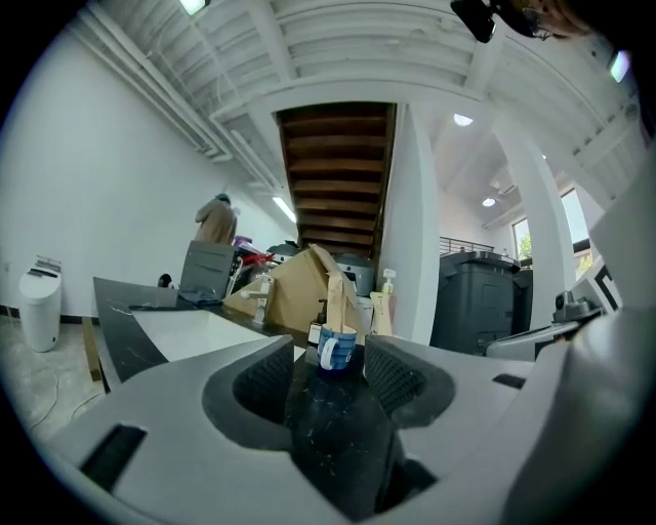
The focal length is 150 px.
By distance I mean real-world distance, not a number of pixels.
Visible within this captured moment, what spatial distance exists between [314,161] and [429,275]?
1.84 meters

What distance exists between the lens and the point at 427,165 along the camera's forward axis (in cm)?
78.2

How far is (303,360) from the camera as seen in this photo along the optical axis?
30.6 cm

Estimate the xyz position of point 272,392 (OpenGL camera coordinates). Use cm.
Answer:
(-3.2, -7.5, -6.8)

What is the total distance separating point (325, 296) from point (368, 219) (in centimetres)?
195.0

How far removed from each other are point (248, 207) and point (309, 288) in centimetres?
309.0

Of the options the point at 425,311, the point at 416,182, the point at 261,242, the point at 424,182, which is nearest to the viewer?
the point at 425,311

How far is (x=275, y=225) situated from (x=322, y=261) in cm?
379.2

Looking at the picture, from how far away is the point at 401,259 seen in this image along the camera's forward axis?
43.74 inches

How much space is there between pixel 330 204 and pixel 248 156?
144.3cm

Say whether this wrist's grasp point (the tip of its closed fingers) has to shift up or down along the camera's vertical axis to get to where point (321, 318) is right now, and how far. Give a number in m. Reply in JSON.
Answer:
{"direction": "down", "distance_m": 0.122}

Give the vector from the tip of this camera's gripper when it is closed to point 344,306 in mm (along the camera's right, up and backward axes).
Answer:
(23, -41, -197)

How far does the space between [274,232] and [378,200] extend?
9.596ft

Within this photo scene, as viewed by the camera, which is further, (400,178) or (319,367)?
(400,178)

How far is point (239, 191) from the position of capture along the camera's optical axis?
254.9 centimetres

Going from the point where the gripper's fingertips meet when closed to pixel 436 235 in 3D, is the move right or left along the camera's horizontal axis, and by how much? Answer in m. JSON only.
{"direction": "right", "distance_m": 0.537}

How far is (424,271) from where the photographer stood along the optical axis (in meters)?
0.68

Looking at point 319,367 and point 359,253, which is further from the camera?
point 359,253

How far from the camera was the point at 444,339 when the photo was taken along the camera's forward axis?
2.232 feet

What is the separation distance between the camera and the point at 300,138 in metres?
1.58

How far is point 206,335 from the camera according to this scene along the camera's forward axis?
17.70 inches

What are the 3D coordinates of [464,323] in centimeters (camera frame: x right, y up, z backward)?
(70.3, -33.3, -61.9)

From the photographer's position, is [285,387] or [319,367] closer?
[285,387]

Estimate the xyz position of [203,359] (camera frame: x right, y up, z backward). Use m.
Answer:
(-0.059, -0.046, -0.052)

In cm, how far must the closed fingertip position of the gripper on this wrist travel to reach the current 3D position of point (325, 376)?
22.4

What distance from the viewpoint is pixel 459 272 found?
0.71 metres

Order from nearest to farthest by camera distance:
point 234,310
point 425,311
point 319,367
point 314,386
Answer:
1. point 314,386
2. point 319,367
3. point 234,310
4. point 425,311
